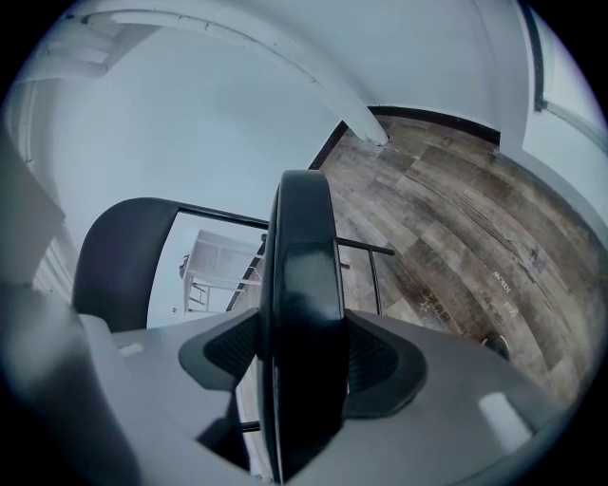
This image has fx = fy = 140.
What is the distance between the camera and the point at (235, 257)? (in meters) Format: JSON
Answer: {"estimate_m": 1.54}
What's the depth to the point at (237, 233)? (in meters) Format: JSON
Answer: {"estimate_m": 1.38}
depth of the point at (295, 164)
(in meters) Format: JSON
Answer: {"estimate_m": 1.10}
How far back from the lens is the point at (218, 198)? (in meters) Format: JSON
Answer: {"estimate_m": 1.08}
In this picture, how far from the camera is the point at (259, 239)? (in meters) Format: JSON
Answer: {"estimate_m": 1.52}
In the actual world, the point at (218, 198) is how far from the point at (259, 239)? (in meters) Format: JSON
Answer: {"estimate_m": 0.60}
When you look at this photo, can you tell me which of the two, the point at (216, 221) or the point at (286, 116), is positioned farther away from the camera that took it? Format: JSON
Answer: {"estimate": "point at (216, 221)"}
Now find how far the point at (216, 221) is from the point at (295, 164). (in meters) Format: JSON
Answer: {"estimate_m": 0.88}
